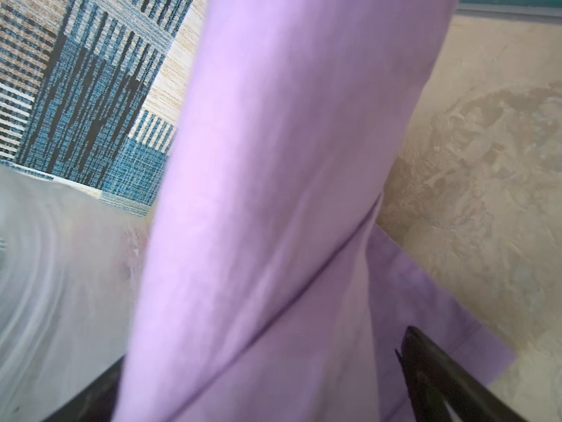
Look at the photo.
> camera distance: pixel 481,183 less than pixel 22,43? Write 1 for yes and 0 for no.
1
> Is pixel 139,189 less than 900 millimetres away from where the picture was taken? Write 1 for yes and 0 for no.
1
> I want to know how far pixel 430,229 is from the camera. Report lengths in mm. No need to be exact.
171
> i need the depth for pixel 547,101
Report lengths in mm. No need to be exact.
146
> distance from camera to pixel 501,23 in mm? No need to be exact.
177
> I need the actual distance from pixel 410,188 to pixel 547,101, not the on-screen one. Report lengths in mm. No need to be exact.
92
